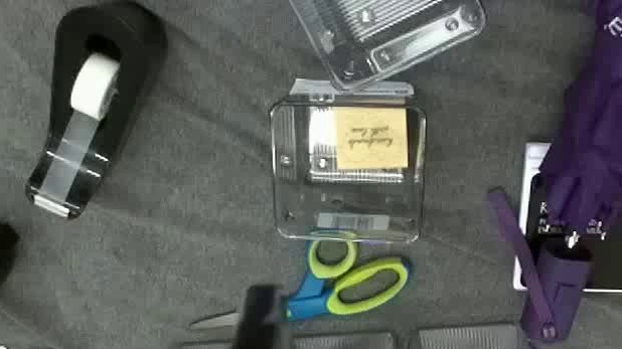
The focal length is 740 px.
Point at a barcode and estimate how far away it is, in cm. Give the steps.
Position in the image: (341, 221)
Opposite edges: (317, 221), (388, 223)
Apparent size = sqrt((388 - 317)^2 + (223 - 221)^2) = 71 px
True size ≈ 5.0 cm
Distance from the camera = focal length * true size / apparent size = 740 * 5.0 / 71 = 52.1 cm
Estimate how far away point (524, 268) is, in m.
0.540
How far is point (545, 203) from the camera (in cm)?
53.0
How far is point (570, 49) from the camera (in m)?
0.497
